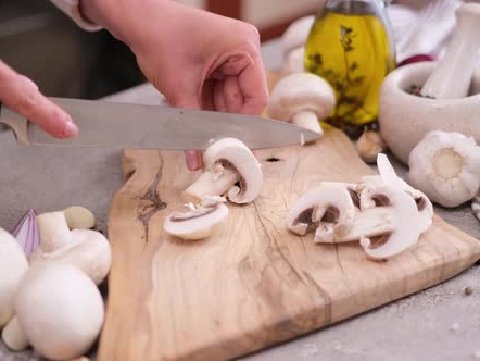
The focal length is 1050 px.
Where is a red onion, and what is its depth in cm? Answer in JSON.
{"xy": [27, 233], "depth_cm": 64.0}
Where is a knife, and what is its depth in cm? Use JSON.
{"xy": [147, 127], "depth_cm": 67.1}
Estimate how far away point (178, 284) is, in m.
0.598
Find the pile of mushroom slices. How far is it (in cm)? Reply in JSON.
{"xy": [364, 213], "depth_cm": 63.1}
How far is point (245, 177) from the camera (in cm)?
67.2
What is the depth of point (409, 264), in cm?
61.3
